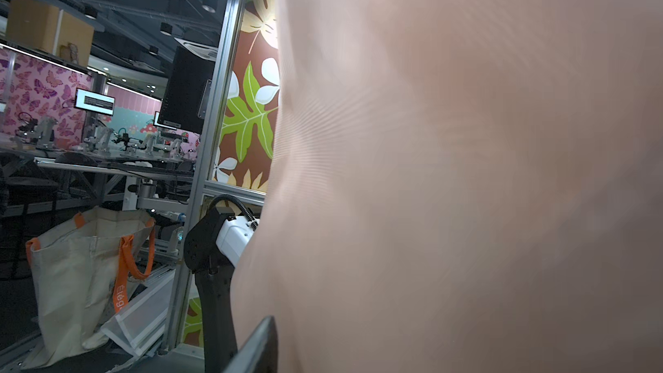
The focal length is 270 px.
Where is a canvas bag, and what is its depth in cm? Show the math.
Position in the image: (81, 256)
Edge pixels: (87, 350), (91, 209)
Apparent size = √((91 − 87)² + (350 − 209)²) = 141 px
Real size ≈ 33.8 cm
Distance = focal length × real size ÷ apparent size = 270 × 33.8 ÷ 141 = 64.7 cm
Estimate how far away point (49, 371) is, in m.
0.568
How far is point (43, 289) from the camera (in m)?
0.584
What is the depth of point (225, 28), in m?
0.681
